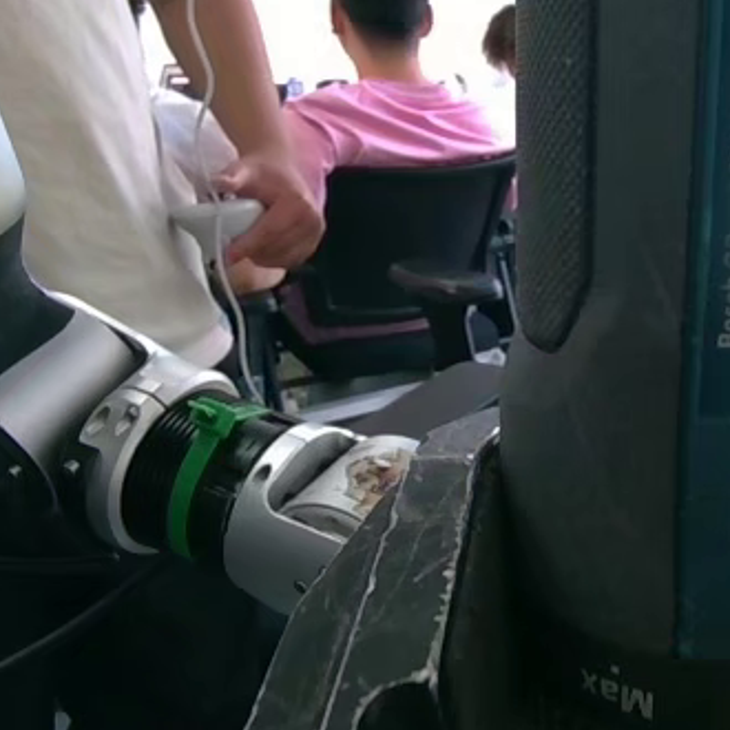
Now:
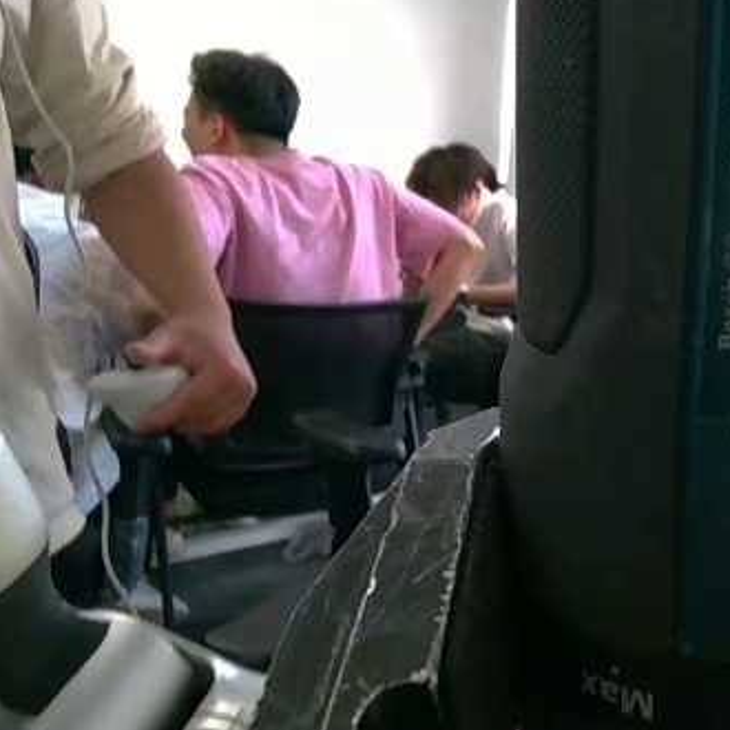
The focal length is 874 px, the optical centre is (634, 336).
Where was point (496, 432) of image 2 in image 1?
on the gripper
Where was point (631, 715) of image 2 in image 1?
on the gripper
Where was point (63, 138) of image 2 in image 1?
out of view
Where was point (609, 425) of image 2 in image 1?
on the gripper
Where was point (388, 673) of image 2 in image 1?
on the gripper
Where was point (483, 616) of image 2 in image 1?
on the gripper
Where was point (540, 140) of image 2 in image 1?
on the gripper
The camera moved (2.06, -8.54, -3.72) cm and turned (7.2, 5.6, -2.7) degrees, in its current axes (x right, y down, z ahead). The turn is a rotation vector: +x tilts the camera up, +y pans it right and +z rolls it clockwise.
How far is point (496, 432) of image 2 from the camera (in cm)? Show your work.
Match in image 1: it moves with the camera, so can't triangulate
Estimated depth ≈ 8.1 cm
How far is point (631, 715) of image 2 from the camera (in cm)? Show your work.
Match in image 1: it moves with the camera, so can't triangulate
Estimated depth ≈ 7.6 cm
